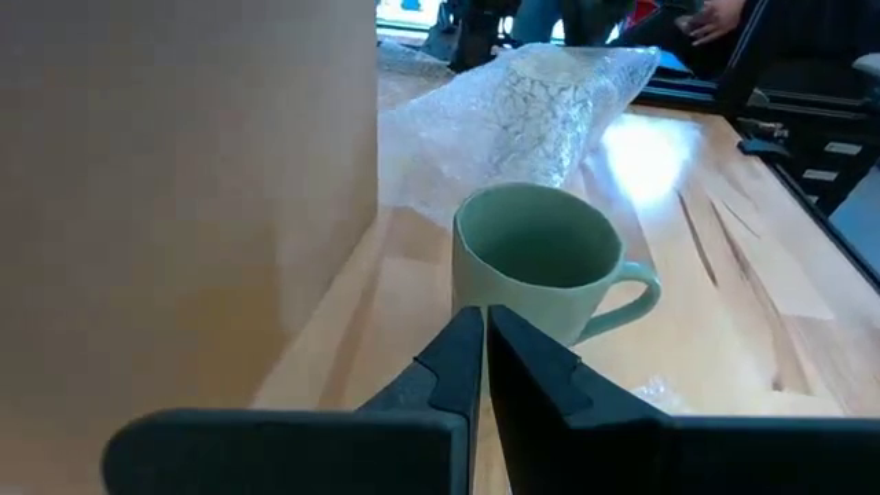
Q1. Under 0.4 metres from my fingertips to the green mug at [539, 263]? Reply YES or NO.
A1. YES

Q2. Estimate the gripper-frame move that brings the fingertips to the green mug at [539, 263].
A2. right: 0.047 metres, down: 0.040 metres and forward: 0.152 metres

